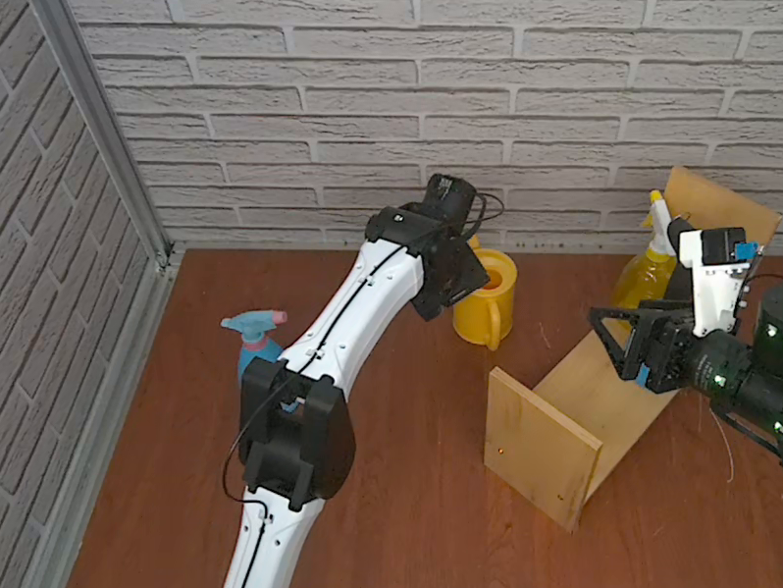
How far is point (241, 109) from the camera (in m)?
1.058
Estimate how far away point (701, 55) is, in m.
0.992
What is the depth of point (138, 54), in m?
0.990
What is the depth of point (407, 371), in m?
1.057
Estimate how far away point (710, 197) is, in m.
0.894
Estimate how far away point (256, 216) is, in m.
1.221
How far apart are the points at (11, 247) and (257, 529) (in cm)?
50.0
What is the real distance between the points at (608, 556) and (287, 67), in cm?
79.4
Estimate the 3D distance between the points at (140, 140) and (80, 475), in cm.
50.7
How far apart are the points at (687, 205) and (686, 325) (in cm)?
37.3
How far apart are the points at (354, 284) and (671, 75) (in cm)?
60.6
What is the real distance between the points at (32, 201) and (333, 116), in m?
0.417
